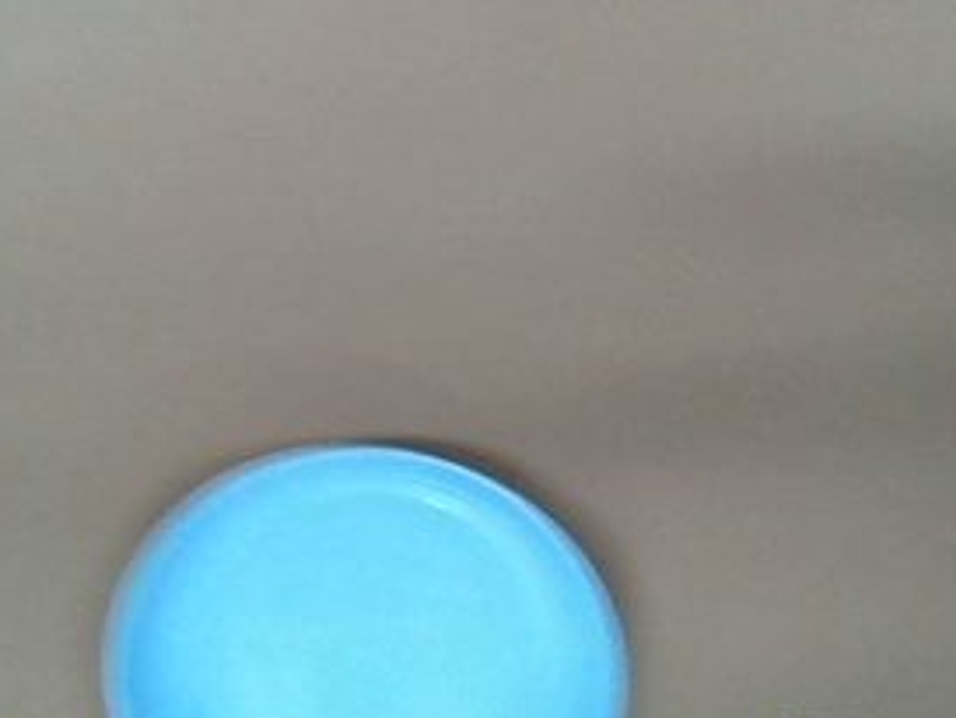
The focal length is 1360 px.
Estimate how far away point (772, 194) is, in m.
0.507
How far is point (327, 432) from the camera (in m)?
0.529
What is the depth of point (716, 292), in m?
0.515
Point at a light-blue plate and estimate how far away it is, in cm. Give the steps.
Pixel: (365, 653)
Edge pixels: (106, 675), (625, 675)
Apparent size = 625 - 106 = 519 px
Physical size ~ 20.3 cm
Depth = focal length * physical size / apparent size = 1360 * 20.3 / 519 = 53.2 cm
